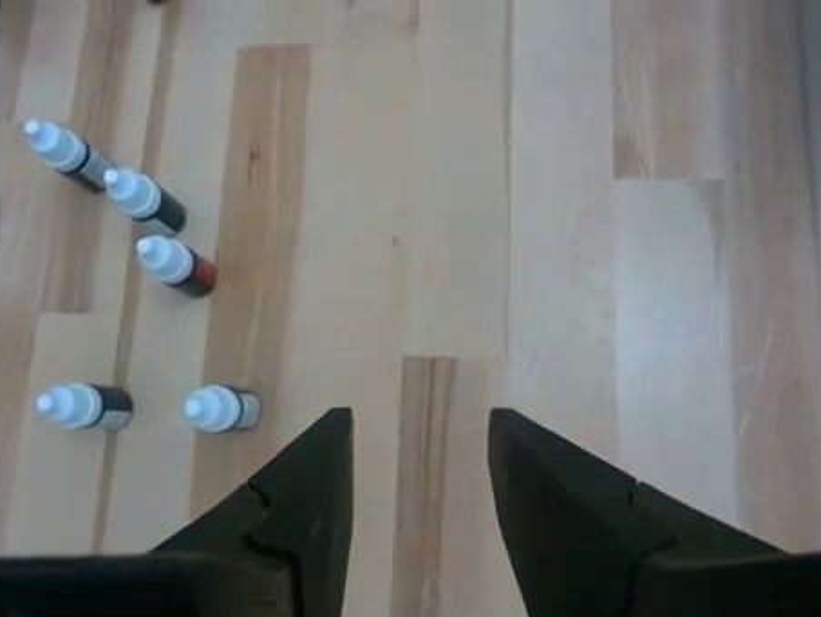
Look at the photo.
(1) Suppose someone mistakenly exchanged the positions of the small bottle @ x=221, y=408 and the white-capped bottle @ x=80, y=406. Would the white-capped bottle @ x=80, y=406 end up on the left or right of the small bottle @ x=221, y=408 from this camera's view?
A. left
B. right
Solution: B. right
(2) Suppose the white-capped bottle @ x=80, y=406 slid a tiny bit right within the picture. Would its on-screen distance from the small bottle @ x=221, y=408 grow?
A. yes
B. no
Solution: B. no
